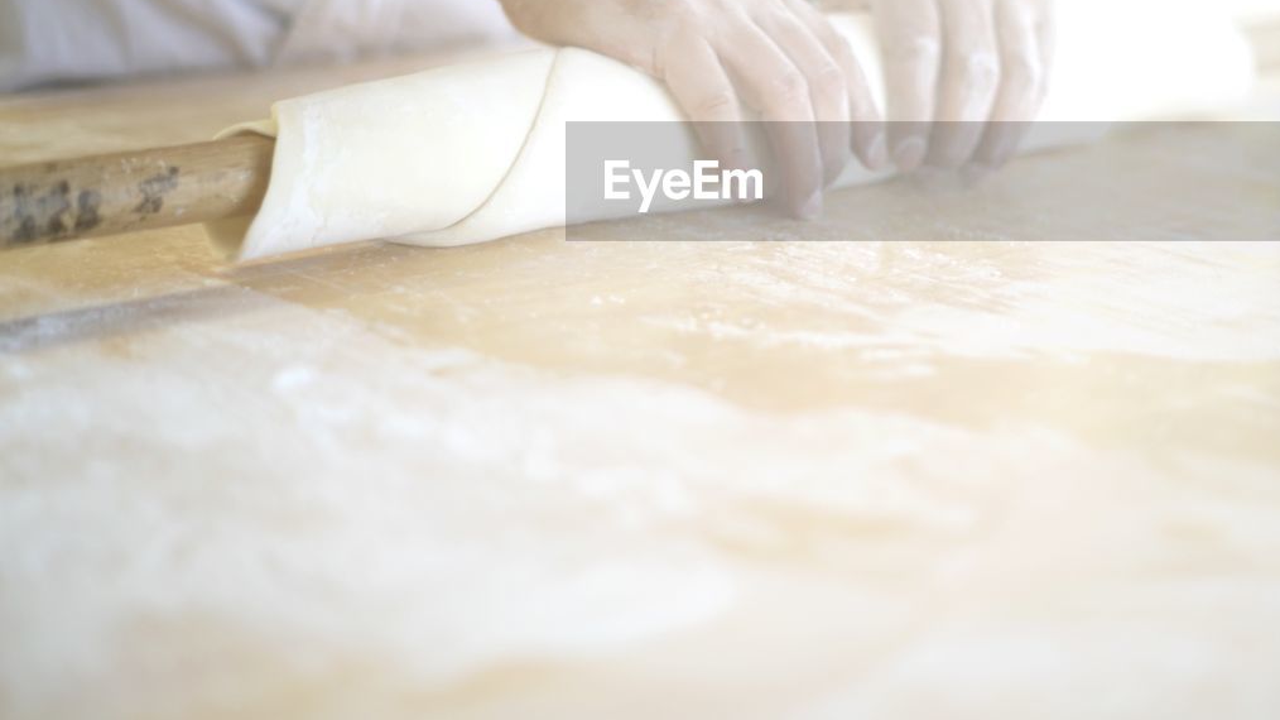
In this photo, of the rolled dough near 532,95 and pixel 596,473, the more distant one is the rolled dough near 532,95.
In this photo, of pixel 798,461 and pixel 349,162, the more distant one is pixel 349,162.
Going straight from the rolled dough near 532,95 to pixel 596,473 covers 28.7 cm.
